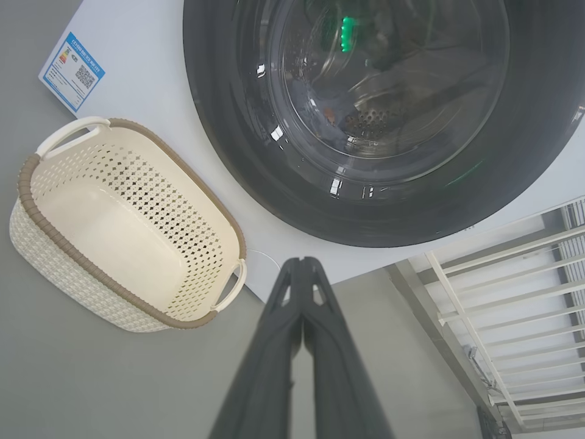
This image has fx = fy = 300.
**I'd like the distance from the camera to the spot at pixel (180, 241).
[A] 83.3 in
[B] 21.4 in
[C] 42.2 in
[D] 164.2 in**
B

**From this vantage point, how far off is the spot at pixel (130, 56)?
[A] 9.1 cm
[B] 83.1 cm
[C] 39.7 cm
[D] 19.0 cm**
C

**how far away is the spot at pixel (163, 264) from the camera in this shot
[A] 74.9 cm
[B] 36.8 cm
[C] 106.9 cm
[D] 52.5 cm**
D

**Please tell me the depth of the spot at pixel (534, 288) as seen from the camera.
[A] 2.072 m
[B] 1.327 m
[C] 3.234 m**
B

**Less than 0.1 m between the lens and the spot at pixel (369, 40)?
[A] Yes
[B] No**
B

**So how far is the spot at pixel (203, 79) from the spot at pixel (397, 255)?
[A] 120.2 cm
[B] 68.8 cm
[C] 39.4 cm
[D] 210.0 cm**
C

